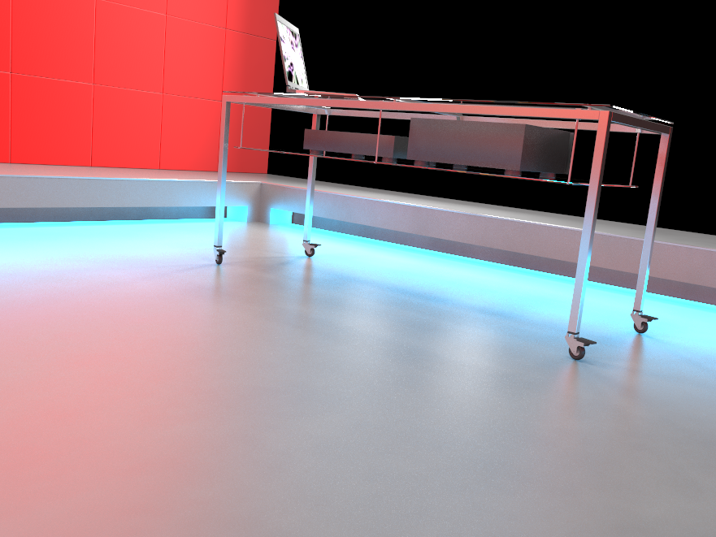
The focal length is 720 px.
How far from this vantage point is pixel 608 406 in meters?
1.63

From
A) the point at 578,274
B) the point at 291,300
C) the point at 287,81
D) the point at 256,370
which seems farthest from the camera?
the point at 287,81

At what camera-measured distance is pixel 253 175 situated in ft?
17.3

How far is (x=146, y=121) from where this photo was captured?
4.71 m

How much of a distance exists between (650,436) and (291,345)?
0.88m

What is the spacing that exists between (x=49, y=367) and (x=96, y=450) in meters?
0.44

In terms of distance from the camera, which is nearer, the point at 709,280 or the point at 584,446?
the point at 584,446

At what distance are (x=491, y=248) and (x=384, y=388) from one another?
2.25 m

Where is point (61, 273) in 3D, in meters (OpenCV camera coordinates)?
(-1.03, 0.02, 2.49)

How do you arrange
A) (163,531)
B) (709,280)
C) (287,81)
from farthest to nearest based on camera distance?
(709,280) > (287,81) > (163,531)

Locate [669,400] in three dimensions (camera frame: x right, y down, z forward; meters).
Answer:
(0.74, 0.31, 1.72)

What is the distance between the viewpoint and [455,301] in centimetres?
263

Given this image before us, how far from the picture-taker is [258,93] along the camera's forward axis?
272cm

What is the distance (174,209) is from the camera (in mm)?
4275

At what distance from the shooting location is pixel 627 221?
12.7ft

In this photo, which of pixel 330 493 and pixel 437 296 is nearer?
pixel 330 493

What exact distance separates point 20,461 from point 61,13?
3.72m

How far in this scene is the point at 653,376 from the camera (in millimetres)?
1902

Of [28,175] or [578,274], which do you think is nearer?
[578,274]

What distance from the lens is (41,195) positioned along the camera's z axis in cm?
343

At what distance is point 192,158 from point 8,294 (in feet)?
9.96

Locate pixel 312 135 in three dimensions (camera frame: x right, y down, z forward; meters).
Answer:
(-0.17, -0.51, 2.76)

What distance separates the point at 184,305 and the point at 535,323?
1.14 m
